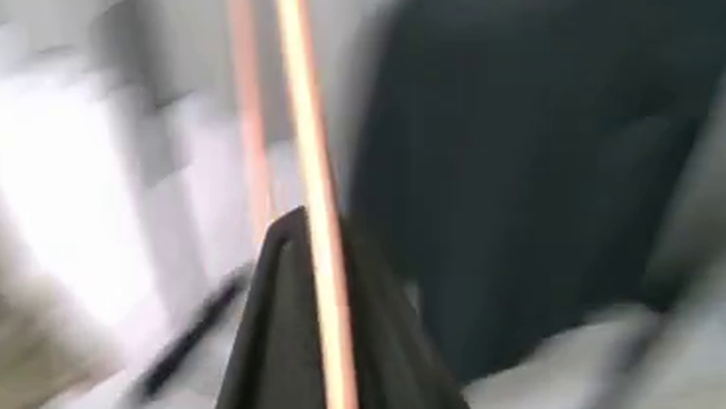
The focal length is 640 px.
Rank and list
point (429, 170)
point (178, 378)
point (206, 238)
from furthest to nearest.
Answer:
point (206, 238), point (178, 378), point (429, 170)

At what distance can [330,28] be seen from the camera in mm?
1454

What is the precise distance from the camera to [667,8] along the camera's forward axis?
0.564 metres

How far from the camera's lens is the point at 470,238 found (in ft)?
2.188

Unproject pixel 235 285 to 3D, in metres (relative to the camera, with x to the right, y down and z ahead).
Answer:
(-0.284, 0.180, 1.382)

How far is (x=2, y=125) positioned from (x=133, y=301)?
0.832 meters

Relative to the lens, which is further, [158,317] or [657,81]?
[158,317]

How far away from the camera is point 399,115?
1.776 ft

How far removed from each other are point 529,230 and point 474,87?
20.8 centimetres

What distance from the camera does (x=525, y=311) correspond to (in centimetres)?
79.7

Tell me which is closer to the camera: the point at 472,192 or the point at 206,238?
the point at 472,192

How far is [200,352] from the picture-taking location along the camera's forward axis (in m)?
1.288

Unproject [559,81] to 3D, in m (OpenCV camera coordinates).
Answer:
(0.162, -0.102, 0.576)

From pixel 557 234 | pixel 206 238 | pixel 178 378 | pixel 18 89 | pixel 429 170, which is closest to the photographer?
pixel 429 170

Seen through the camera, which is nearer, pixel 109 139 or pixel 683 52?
pixel 683 52

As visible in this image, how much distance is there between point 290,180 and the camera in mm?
1654

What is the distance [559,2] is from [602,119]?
0.144 meters

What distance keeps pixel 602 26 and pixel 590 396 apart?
93.2 centimetres

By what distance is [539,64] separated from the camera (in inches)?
21.87

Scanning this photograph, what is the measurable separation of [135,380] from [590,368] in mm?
926

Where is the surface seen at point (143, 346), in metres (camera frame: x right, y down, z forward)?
(-0.471, 0.304, 1.294)

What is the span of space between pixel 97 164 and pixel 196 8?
0.500 metres

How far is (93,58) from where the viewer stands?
1.931 m
